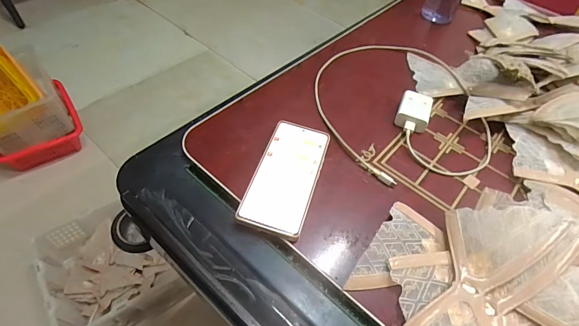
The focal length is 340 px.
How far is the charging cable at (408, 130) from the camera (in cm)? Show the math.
Opposite edges: (323, 121), (487, 122)
True span across the view ≈ 26.4 cm
Span in the image = √((487 − 323)² + (122 − 121)²) = 164 px
Distance = focal length × true span / span in the image = 340 × 26.4 / 164 = 54.7 cm
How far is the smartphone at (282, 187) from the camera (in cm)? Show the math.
Opposite edges: (304, 126), (265, 230)
True span across the view ≈ 14.3 cm
Span in the image = √((304 − 265)² + (230 − 126)²) = 111 px
Distance = focal length × true span / span in the image = 340 × 14.3 / 111 = 43.8 cm
